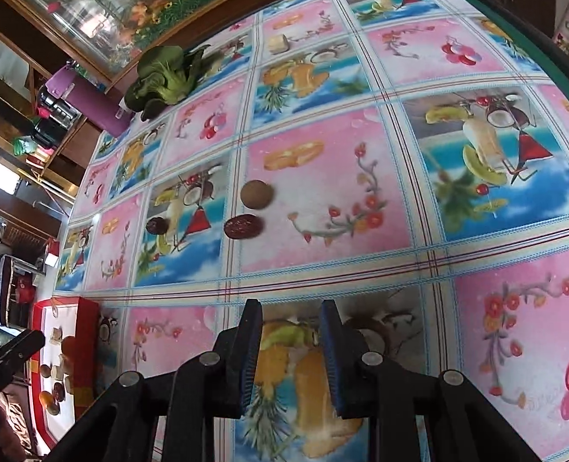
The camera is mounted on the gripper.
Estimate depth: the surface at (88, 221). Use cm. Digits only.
39.8
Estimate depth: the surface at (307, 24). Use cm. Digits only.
32.0
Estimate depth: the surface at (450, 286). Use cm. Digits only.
13.3
